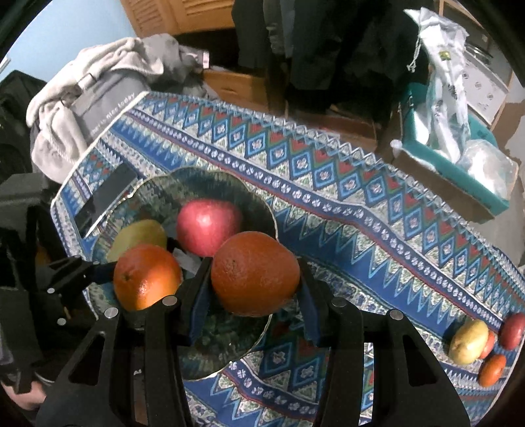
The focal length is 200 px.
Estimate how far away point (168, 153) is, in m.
0.325
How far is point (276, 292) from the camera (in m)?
0.090
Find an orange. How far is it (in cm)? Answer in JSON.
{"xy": [256, 275], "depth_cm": 9.0}
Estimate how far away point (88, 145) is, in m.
0.374
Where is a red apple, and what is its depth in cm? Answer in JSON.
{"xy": [206, 223], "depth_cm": 18.6}
